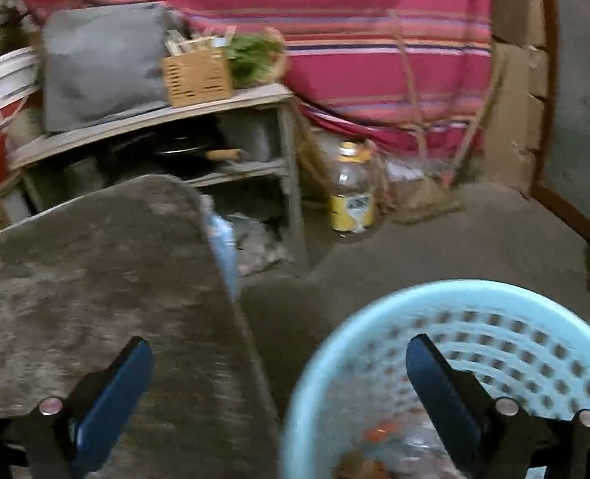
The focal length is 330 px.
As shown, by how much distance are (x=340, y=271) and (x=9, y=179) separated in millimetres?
1025

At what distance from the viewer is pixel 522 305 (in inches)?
8.60

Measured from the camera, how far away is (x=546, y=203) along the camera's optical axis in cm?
120.7

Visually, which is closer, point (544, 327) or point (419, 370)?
point (419, 370)

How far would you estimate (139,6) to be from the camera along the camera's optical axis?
2.020 feet

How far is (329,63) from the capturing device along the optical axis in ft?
3.502

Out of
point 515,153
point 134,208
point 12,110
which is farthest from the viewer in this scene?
point 515,153

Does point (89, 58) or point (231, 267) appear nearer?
point (231, 267)

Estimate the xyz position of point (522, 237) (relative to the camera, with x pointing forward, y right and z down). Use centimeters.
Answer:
(107.9, 88.9, -1.0)

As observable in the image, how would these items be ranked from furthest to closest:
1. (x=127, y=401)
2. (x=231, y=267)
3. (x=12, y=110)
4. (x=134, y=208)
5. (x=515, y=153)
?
(x=515, y=153), (x=12, y=110), (x=231, y=267), (x=134, y=208), (x=127, y=401)

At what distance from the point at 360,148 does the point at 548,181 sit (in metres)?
0.955

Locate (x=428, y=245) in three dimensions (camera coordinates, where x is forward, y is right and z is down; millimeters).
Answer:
(1100, 467, 19)

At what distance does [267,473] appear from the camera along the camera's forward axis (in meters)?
0.151

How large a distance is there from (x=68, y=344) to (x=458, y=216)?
1320 millimetres

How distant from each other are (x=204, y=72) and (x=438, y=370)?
0.782 metres

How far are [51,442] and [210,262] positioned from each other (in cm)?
29.2

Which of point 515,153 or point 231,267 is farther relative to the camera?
point 515,153

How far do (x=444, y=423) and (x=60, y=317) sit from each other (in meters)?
0.310

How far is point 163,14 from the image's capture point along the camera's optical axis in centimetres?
64.4

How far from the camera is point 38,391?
0.179 meters

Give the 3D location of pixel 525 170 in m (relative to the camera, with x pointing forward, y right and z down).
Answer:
(1.276, 1.092, -0.325)

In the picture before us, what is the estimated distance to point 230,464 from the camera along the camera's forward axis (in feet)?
0.489

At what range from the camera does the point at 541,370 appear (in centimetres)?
21.2
